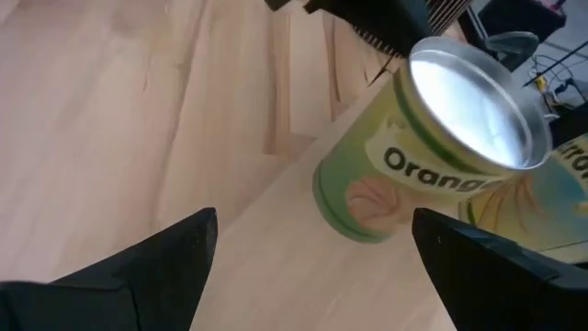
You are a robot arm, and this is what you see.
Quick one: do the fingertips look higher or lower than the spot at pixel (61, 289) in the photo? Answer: higher
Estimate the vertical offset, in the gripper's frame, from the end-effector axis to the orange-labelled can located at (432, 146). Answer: up: 2.3 centimetres
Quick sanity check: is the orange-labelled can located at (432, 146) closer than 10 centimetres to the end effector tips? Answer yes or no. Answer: yes
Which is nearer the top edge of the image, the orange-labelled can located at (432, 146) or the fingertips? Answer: the orange-labelled can located at (432, 146)
